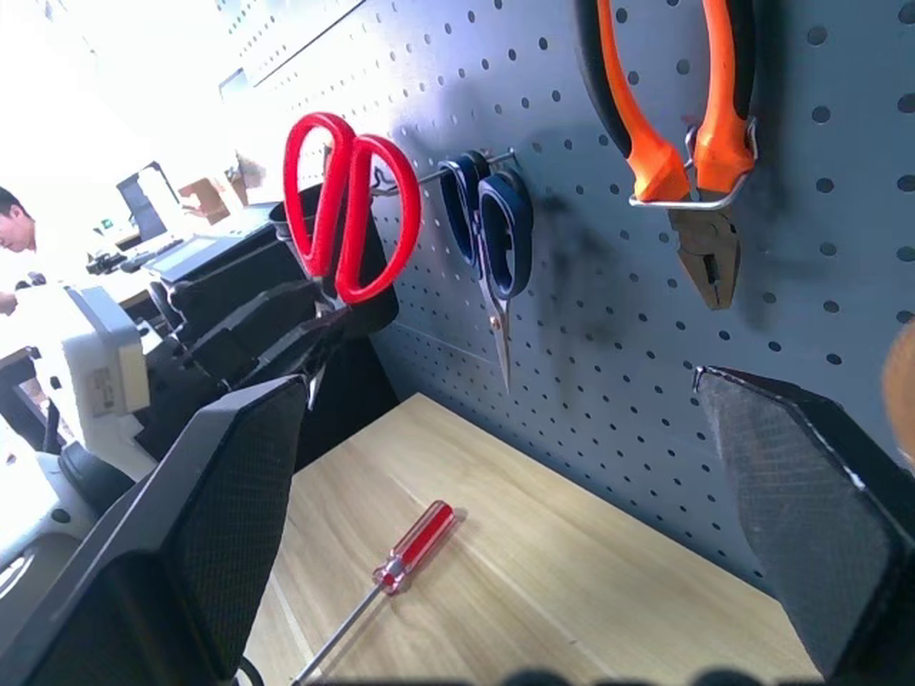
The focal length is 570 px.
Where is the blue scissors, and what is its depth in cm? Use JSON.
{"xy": [488, 206], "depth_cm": 29.7}
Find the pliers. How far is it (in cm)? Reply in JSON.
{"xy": [722, 146], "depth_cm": 19.5}
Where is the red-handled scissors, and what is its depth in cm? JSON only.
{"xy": [348, 172], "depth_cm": 24.7}
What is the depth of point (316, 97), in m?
0.511
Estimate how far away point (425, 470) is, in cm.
54.4
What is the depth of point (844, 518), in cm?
6.6
